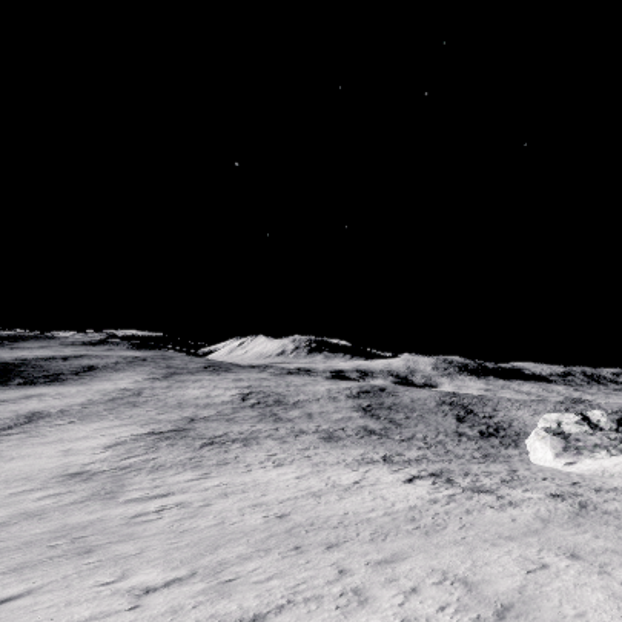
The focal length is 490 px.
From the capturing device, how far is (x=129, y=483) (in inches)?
1162

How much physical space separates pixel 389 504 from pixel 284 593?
33.4 feet

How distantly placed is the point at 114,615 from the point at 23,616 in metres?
1.73

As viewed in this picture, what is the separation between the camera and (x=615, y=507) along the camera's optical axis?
15.4 m

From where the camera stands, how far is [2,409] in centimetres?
7013

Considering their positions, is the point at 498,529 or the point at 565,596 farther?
the point at 498,529

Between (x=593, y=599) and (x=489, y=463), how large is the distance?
110 ft

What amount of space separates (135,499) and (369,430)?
3804cm

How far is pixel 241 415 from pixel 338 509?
49.6 meters

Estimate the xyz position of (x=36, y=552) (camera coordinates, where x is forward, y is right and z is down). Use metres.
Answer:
(14.29, -7.66, 6.94)

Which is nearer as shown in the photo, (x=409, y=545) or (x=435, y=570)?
(x=435, y=570)

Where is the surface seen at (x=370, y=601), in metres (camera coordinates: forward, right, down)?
(8.43, 1.11, 5.35)

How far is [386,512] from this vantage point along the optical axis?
16861 mm

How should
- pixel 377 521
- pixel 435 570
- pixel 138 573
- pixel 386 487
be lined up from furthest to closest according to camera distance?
pixel 386 487 → pixel 377 521 → pixel 138 573 → pixel 435 570

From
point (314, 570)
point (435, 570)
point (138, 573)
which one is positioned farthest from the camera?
point (138, 573)

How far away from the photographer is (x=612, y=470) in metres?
29.2

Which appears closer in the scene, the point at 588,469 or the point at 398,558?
the point at 398,558

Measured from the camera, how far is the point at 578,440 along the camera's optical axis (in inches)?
1593

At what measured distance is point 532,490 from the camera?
20.8 m

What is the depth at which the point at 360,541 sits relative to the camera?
1288 centimetres

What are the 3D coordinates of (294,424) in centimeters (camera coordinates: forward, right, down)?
(6017, -180, 1451)

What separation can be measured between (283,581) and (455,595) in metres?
3.63

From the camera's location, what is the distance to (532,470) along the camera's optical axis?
3230cm
